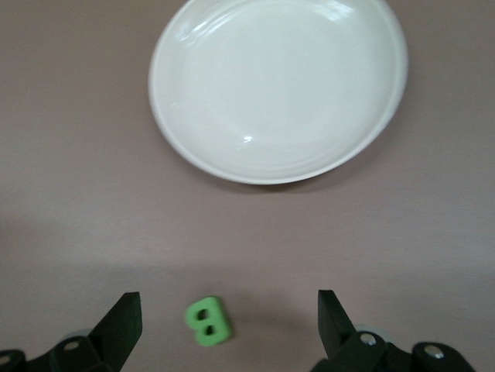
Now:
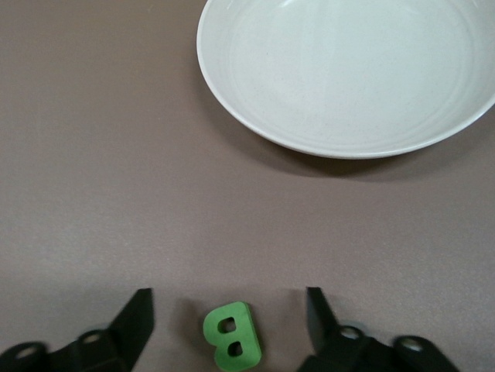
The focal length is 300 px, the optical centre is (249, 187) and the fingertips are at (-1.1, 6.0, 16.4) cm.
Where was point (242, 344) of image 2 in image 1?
[215, 326]
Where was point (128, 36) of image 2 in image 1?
[93, 81]
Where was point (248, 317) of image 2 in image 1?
[218, 307]
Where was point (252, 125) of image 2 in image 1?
[202, 165]
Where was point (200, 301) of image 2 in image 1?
[180, 298]
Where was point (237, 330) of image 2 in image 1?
[211, 317]
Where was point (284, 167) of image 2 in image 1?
[233, 188]
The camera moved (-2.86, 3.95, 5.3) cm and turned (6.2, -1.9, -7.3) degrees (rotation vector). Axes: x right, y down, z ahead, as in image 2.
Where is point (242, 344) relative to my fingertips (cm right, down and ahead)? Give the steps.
Match in image 1: (215, 326)
Lens distortion: small
With the camera's turn undone = (215, 326) rotated by (-6.2, 1.9, 7.3) degrees = (203, 362)
Disparity in x = 203 - 242 = -39 px
Pixels from centre = 203 - 249 = -46 px
Depth = (focal length * move right - pixels from centre * move ahead) / disparity = (300 * (-2.86) - (-46) * 5.3) / (-39) = (-858 - (-243.8)) / (-39) = -614.2 / (-39) = 15.7 cm
Right of the camera = (x - centre x) * depth / focal length = (242 - 249) * 15.7 / 300 = -0.4 cm
Down from the camera = (y - centre y) * depth / focal length = (344 - 187) * 15.7 / 300 = 8.2 cm
From the fingertips = (right, down, depth) - fingertips = (-0.4, 8.2, 15.7) - (-1.1, 6.0, 16.4) = (0.7, 2.2, -0.7) cm
Between the fingers? no
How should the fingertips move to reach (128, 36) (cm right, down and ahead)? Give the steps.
Match in image 1: (93, 81)
Lens distortion: small
With the camera's turn undone = (93, 81) rotated by (-6.2, 1.9, 7.3) degrees = (122, 100)
Disparity in y = 100 - 36 = 64 px
Pixels from centre = 100 - 187 = -87 px
Depth = (focal length * move down - pixels from centre * move ahead) / disparity = (300 * 3.95 - (-87) * 5.3) / 64 = (1185 - (-461.1)) / 64 = 1646.1 / 64 = 25.7 cm
Right of the camera = (x - centre x) * depth / focal length = (128 - 249) * 25.7 / 300 = -10.4 cm
Down from the camera = (y - centre y) * depth / focal length = (36 - 187) * 25.7 / 300 = -12.9 cm
From the fingertips = (right, down, depth) - fingertips = (-10.4, -12.9, 25.7) - (-1.1, 6.0, 16.4) = (-9.3, -18.9, 9.3) cm
Between the fingers? no
